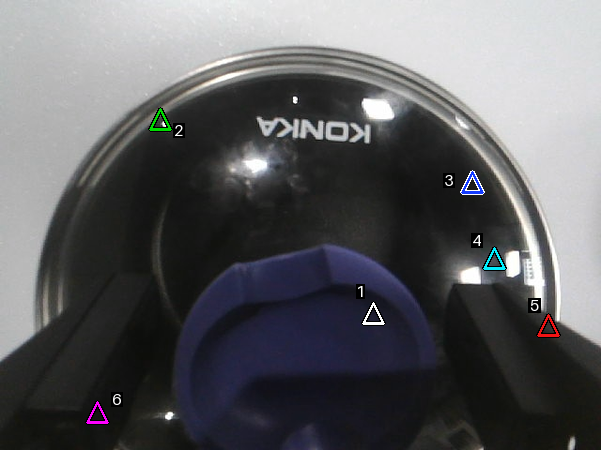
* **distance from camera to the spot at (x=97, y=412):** 3.0 in
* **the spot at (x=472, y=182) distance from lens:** 6.0 in
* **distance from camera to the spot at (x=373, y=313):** 4.2 in
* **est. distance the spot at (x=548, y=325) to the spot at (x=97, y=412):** 3.1 in
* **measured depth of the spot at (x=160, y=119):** 5.9 in
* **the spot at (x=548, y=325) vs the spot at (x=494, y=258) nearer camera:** the spot at (x=548, y=325)
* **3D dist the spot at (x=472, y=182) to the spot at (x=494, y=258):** 1.1 in
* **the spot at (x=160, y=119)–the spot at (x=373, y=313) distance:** 3.7 in
